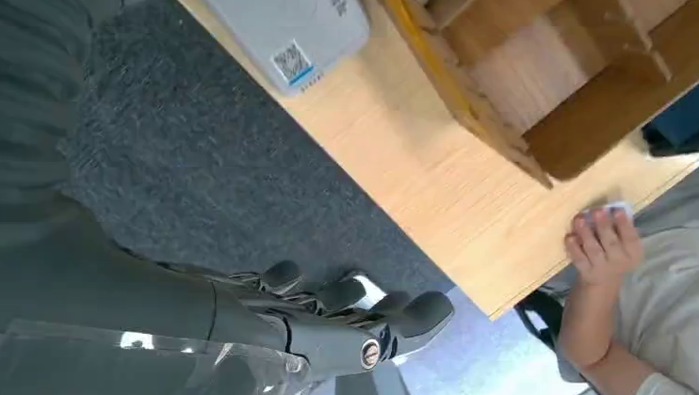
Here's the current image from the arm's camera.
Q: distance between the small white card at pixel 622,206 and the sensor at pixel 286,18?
around 488 millimetres
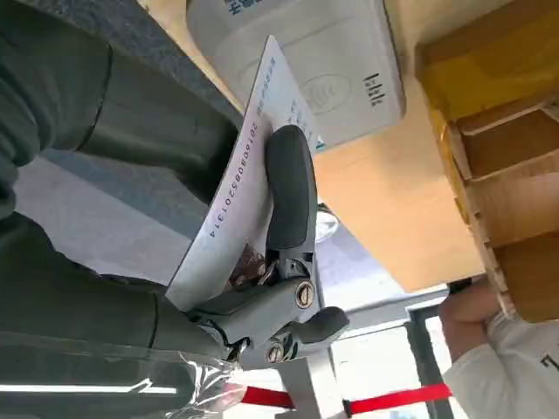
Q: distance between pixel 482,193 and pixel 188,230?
around 1645 millimetres
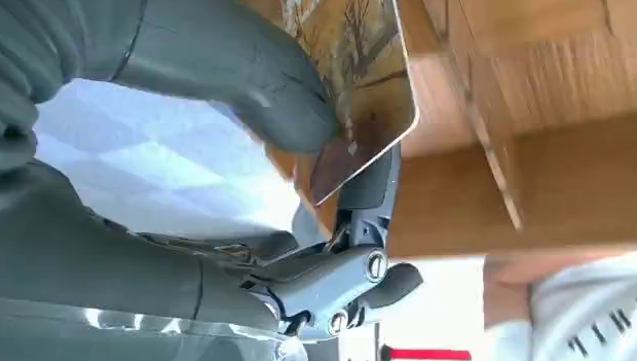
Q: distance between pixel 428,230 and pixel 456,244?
around 21 millimetres
